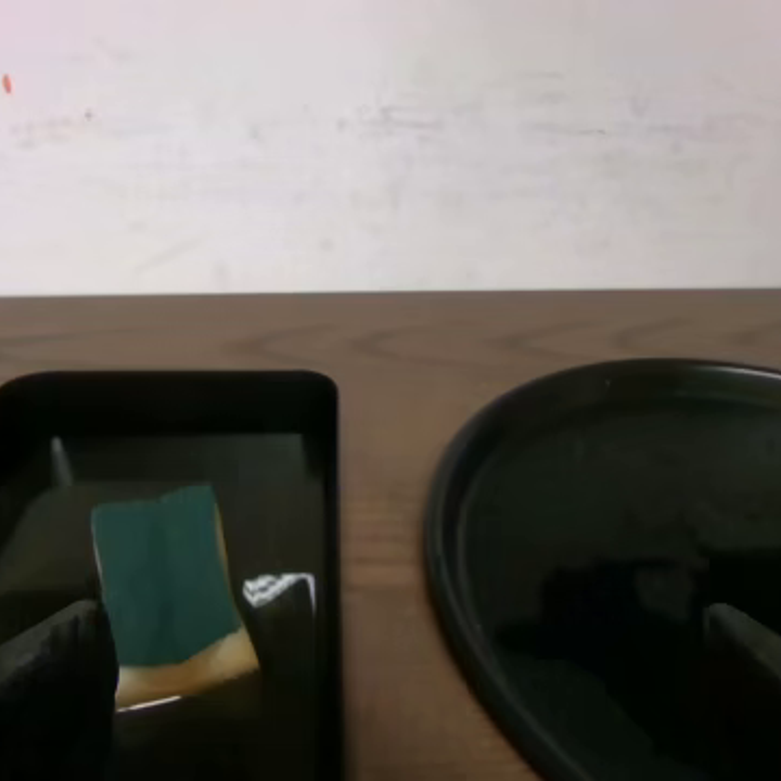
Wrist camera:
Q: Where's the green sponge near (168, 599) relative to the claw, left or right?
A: left
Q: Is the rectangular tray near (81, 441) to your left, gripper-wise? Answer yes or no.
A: yes
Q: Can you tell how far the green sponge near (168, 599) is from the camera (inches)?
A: 11.3 in
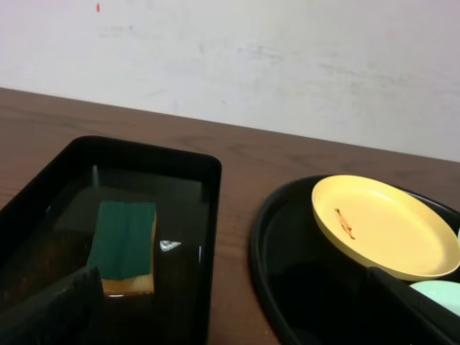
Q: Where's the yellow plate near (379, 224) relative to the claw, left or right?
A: right
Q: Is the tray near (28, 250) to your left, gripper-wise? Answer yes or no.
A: yes
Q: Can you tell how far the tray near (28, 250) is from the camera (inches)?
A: 11.0 in
